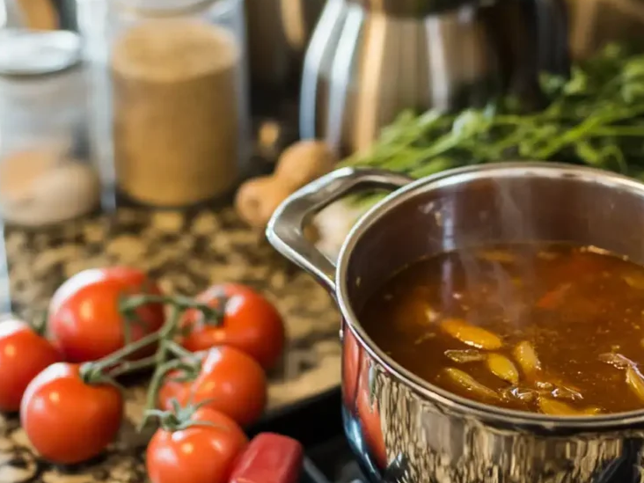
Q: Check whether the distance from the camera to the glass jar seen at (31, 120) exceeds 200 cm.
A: Nope.
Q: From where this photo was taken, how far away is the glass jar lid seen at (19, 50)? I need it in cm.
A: 103.8 cm.
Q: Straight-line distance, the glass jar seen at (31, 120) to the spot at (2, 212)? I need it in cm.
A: Best guess: 6.6 cm.
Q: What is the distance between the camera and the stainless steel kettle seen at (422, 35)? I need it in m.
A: 1.037 m from the camera.
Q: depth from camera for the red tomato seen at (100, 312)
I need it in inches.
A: It's about 36.4 in away.
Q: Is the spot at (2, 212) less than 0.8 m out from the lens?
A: Nope.
